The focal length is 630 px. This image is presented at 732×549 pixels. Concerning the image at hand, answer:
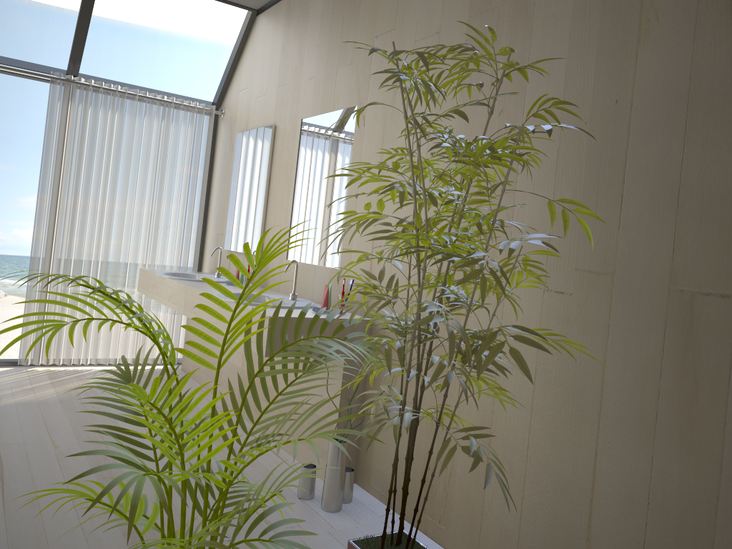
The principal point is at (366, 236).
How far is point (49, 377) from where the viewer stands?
429 centimetres

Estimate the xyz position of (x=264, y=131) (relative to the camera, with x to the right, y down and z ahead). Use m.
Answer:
(-0.68, -0.71, 4.27)

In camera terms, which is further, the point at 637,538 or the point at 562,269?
the point at 562,269

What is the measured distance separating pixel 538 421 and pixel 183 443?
1194mm

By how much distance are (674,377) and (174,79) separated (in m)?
14.4

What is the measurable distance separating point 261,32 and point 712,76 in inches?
137

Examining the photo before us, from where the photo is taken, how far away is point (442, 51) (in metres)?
2.74

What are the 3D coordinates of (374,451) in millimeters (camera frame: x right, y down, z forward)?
(37, 976, 2875)

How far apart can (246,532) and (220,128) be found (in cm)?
412

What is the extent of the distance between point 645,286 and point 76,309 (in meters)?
1.51

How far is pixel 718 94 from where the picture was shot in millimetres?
1695

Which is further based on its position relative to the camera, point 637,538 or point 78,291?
point 78,291

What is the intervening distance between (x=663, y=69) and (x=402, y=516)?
4.89ft

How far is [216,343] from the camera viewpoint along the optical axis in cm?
134

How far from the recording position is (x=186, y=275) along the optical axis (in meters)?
4.53

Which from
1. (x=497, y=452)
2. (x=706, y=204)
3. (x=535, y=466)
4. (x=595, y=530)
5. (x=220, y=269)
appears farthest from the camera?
(x=497, y=452)

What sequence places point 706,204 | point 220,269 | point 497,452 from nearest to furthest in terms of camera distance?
point 220,269 < point 706,204 < point 497,452

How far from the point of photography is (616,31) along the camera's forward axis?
199 centimetres

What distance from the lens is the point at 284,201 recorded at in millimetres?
3957

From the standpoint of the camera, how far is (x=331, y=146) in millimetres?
3515

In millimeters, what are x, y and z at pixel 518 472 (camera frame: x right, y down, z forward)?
(519, 801, 2150)

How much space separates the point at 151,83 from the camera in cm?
1439

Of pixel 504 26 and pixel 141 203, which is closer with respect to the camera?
pixel 504 26
